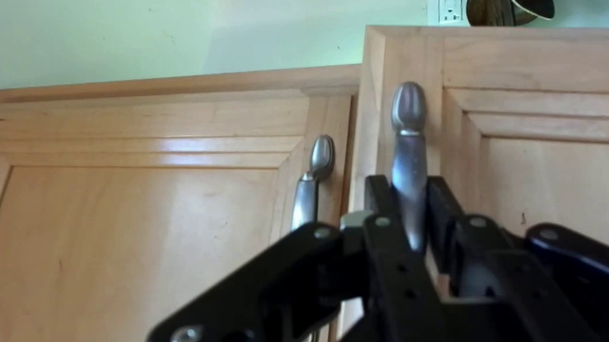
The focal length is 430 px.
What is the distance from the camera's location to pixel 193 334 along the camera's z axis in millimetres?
85

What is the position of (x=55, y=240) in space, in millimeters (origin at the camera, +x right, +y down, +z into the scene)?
(-184, 52, 329)

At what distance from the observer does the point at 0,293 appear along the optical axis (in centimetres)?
33.0

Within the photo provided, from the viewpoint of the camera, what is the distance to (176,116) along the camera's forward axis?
316 mm

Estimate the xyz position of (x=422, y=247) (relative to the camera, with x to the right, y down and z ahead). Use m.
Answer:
(0.043, 0.028, 0.152)

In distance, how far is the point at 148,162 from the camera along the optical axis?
31.8 centimetres

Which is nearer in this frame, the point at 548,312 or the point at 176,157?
the point at 548,312

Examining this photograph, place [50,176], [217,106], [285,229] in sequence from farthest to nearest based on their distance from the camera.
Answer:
[50,176] → [217,106] → [285,229]

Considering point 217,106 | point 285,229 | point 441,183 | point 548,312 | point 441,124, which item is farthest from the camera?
point 217,106

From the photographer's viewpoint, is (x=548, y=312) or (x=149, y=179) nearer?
(x=548, y=312)

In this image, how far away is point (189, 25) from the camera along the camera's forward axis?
2.470 ft

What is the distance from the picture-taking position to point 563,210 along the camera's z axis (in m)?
0.172

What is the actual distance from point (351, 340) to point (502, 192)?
12.5 cm

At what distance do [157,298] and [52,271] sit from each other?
0.313 feet

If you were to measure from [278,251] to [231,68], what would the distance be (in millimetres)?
697

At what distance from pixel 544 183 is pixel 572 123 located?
29 millimetres

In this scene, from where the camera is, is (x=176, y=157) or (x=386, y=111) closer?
(x=386, y=111)

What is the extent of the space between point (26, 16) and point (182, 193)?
33.7 centimetres

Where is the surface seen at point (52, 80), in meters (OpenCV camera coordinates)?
(-0.290, -0.105, 0.512)

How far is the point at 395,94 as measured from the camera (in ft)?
0.616

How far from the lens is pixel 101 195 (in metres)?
0.327

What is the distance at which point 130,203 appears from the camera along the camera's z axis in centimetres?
31.5

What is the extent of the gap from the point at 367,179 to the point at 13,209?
32.1 cm
